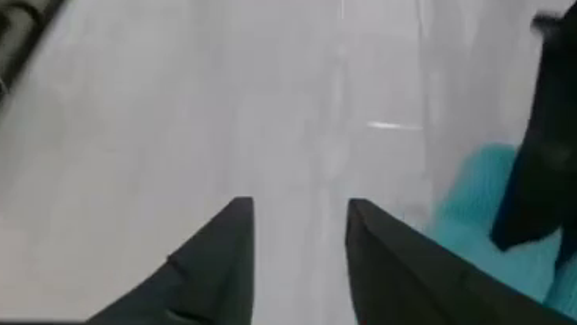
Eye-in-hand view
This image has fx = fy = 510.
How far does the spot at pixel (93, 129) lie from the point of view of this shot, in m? Close to 0.232 meters.
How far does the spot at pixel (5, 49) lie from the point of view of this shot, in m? Close to 0.253 meters.
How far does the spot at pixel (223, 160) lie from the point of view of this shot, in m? Close to 0.221 meters.
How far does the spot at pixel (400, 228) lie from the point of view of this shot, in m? Close to 0.091 meters.
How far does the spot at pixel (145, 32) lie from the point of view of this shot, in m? Close to 0.273 meters.
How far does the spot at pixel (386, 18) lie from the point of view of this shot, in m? Close to 0.276 meters.
